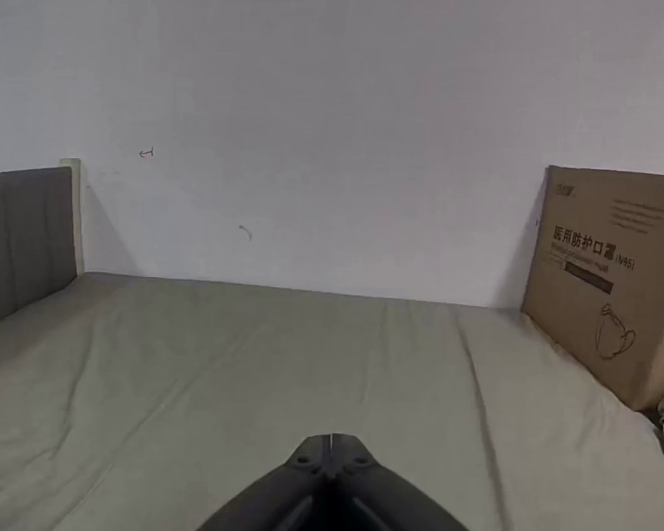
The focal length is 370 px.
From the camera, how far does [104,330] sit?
27.11 inches

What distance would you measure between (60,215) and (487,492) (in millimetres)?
1239

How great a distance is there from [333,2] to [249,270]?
0.848 m

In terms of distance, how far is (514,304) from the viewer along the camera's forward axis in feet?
3.761

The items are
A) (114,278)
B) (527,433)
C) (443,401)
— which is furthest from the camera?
(114,278)

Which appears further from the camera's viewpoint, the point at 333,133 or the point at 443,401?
the point at 333,133

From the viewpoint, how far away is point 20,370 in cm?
48.8

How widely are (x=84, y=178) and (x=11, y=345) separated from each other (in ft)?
2.133

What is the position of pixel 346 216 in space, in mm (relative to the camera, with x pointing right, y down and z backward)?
(41, -144, -1064)

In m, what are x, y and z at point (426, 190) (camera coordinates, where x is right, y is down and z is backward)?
(0.280, -0.224, -1.049)

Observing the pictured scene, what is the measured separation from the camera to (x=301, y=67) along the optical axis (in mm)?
952

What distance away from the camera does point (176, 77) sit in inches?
37.17

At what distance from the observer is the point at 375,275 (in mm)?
1108

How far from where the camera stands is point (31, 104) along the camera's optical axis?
924 mm

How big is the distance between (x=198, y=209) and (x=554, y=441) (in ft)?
3.462

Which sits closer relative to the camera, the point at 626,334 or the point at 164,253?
the point at 626,334

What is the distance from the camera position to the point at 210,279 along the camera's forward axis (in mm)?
1102

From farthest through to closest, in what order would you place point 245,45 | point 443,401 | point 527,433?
point 245,45, point 443,401, point 527,433

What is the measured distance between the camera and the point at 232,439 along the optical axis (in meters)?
0.447

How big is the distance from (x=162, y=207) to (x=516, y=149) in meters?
1.108

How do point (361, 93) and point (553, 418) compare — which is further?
point (361, 93)

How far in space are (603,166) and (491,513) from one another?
119.0 cm

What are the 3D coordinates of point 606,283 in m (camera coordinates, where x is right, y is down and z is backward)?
(0.672, 0.033, -0.734)
